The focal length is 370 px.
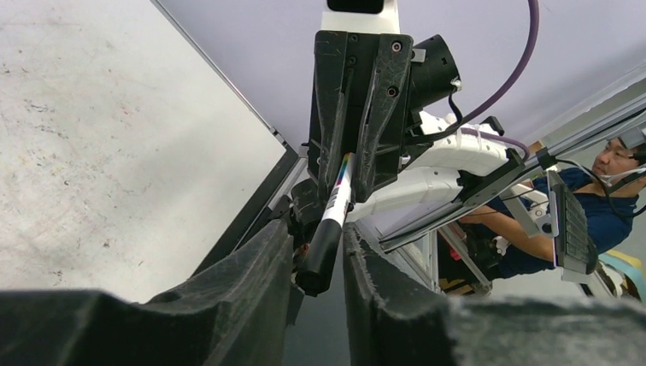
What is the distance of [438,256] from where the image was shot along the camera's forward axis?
1.419m

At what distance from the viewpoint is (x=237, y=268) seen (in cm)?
9.2

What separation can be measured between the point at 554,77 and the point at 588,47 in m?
0.069

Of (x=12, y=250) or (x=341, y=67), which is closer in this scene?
(x=341, y=67)

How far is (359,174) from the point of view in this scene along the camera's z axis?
0.204 metres

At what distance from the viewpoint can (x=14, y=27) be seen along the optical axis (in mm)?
461

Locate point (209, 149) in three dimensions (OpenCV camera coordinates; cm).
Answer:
(-18.8, -5.6, 61.5)

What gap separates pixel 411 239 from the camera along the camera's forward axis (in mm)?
851

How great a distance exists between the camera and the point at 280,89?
2.668 ft

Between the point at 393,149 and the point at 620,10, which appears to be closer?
the point at 393,149

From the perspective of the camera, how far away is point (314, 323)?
58.7cm

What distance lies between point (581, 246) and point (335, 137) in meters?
0.724

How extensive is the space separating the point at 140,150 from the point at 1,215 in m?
0.184

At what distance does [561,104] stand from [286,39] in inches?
22.14

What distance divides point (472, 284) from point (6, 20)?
4.995 ft

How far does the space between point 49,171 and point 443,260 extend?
1.319 m

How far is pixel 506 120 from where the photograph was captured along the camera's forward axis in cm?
74.8

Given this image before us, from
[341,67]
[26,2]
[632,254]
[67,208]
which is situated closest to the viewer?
[341,67]

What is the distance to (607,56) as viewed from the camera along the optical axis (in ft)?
2.165

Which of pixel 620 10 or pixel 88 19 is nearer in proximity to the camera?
pixel 88 19

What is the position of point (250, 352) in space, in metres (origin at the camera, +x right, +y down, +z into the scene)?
(-0.015, 0.034, 0.074)

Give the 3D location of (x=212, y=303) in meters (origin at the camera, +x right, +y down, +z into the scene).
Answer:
(-0.020, 0.021, 0.065)

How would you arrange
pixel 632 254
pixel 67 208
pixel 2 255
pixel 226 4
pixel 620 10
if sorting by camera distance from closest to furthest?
pixel 2 255 < pixel 67 208 < pixel 620 10 < pixel 226 4 < pixel 632 254
